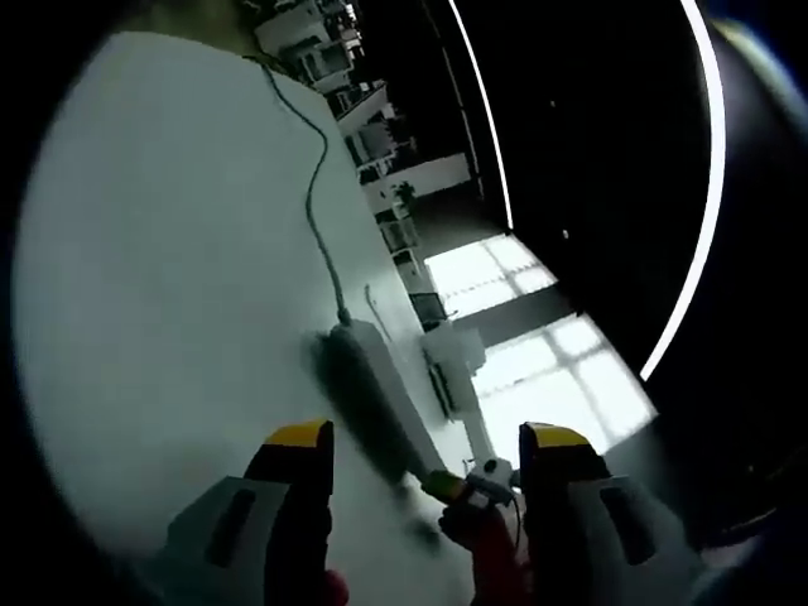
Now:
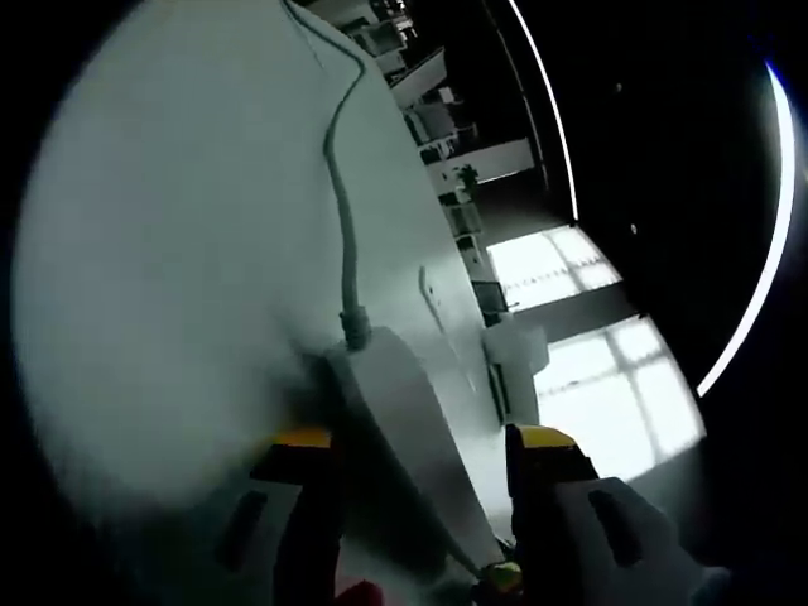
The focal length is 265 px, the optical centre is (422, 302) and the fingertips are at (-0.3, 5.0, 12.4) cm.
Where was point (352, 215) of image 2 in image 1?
[330, 255]
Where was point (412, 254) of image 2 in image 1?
[361, 277]
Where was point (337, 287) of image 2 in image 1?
[330, 296]
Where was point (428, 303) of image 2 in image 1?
[375, 313]
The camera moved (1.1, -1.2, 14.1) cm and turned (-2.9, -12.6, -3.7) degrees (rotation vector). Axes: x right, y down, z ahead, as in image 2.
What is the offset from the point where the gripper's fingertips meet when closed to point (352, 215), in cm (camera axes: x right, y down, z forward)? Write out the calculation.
Match in image 1: (330, 255)
Lens distortion: too large to triangulate
Depth by eye ≈ 20.7 cm
Right of the camera ≈ -5.8 cm
Down from the camera ≈ -7.3 cm
Offset = (right, down, depth) - fingertips = (-5.8, -7.3, 20.7) - (-0.3, 5.0, 12.4) = (-5.5, -12.3, 8.3) cm
Between the fingers? no
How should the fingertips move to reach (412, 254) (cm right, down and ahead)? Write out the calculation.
Match in image 1: (361, 277)
Lens distortion: too large to triangulate
Depth by eye ≈ 34.5 cm
Right of the camera ≈ -1.4 cm
Down from the camera ≈ -6.4 cm
Offset = (right, down, depth) - fingertips = (-1.4, -6.4, 34.5) - (-0.3, 5.0, 12.4) = (-1.1, -11.4, 22.1) cm
Between the fingers? no
